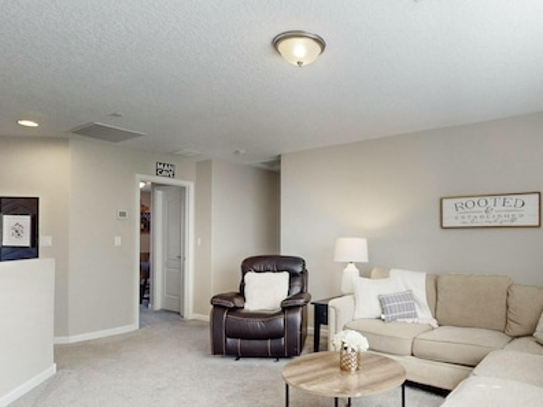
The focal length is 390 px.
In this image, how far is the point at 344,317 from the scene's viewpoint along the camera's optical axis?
3.57 metres

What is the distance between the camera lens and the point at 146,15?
7.52 ft

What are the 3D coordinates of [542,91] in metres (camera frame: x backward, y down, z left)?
(-3.08, -0.91, -2.20)

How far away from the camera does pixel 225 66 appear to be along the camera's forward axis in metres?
2.87

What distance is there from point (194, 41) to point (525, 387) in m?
2.73

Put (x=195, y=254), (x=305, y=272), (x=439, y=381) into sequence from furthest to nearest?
(x=195, y=254) > (x=305, y=272) > (x=439, y=381)

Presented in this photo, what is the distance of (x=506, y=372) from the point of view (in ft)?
7.14

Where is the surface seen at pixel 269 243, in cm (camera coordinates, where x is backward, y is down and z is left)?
(-683, 70, 1)

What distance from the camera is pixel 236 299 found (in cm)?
421

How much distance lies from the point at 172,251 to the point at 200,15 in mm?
5032

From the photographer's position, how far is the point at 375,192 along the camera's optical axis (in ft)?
15.2

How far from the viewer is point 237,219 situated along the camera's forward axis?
21.0 ft

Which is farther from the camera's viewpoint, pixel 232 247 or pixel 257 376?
pixel 232 247

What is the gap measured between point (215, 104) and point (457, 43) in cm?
206

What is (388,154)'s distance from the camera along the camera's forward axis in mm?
4552

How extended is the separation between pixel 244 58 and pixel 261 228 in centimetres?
426

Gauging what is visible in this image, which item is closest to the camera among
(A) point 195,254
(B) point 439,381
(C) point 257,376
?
(B) point 439,381

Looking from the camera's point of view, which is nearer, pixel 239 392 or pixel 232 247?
pixel 239 392

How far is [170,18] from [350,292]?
2.99 metres

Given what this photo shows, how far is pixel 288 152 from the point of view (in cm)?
549

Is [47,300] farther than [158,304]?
No

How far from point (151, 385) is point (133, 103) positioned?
245 cm

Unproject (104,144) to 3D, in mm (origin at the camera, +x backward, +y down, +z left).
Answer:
(-5311, -723, 2079)
